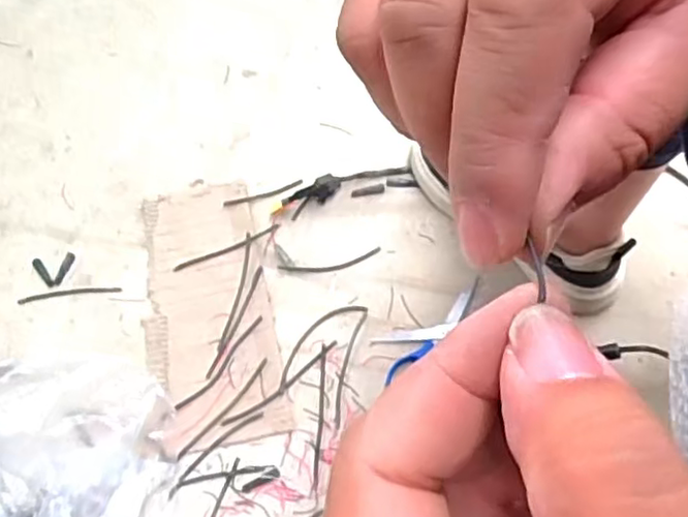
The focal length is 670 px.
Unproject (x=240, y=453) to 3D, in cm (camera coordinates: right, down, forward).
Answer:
(-10.3, 19.3, 66.8)

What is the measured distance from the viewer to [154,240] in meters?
0.767

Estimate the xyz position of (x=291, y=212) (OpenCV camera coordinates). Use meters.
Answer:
(-0.059, -0.052, 0.765)

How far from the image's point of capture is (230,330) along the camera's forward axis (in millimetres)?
721

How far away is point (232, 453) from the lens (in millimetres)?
669

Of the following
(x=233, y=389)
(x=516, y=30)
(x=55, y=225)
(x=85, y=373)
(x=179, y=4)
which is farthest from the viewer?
(x=179, y=4)

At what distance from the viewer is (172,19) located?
89.1cm

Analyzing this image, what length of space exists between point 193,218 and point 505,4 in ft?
2.315

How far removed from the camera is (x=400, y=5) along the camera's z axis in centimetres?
11.7

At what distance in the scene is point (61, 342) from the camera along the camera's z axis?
72.1 centimetres

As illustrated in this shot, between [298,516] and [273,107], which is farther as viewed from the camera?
[273,107]

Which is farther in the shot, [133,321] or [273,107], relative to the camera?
[273,107]

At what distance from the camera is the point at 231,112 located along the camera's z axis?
84.6cm

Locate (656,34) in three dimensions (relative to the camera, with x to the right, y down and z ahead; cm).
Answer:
(5.9, -4.2, 12.7)

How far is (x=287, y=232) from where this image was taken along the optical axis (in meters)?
0.760

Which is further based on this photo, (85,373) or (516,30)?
(85,373)

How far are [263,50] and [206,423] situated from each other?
48.2 centimetres

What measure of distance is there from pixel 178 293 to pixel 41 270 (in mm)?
161

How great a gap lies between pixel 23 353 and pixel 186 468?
21.7 centimetres

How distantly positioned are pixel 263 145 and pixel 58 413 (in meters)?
0.386

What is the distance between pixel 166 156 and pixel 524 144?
0.753 m

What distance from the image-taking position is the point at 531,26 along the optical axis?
10.5cm

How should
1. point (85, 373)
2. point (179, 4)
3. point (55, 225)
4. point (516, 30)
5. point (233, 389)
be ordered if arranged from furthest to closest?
point (179, 4), point (55, 225), point (233, 389), point (85, 373), point (516, 30)
